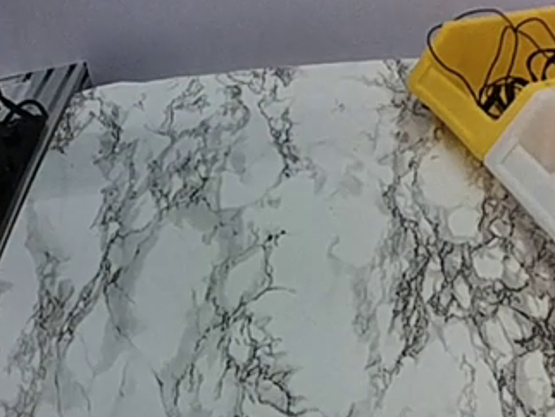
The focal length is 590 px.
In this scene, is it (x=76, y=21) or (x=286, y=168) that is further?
(x=76, y=21)

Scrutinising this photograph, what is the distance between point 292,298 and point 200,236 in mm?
92

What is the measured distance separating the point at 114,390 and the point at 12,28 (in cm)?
49.5

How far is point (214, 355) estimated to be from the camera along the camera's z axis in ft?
1.151

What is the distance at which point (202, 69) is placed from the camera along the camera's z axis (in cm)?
68.6

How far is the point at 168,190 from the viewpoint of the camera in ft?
1.557

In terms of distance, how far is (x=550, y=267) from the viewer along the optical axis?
378 millimetres

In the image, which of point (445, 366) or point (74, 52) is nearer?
point (445, 366)

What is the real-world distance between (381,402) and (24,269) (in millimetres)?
280

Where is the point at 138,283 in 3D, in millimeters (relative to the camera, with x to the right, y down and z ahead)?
(-96, 51, 402)

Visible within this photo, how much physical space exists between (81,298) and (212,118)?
226 millimetres

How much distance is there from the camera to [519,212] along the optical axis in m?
0.420

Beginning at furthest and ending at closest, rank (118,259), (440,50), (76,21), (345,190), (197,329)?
(76,21), (440,50), (345,190), (118,259), (197,329)

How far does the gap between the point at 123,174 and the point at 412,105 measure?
267 millimetres

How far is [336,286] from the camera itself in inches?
15.13

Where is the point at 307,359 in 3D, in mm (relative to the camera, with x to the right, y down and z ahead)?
(18, 89, 344)

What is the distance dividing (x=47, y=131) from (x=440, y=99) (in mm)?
377

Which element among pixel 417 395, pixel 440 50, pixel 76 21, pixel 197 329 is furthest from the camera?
pixel 76 21

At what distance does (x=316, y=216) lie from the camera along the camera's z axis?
0.436m

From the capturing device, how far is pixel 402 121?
1.703ft

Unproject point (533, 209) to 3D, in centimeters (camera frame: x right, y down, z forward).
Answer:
(17.3, -0.2, 37.8)

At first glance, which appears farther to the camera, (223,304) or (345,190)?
(345,190)

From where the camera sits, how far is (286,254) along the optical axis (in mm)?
410
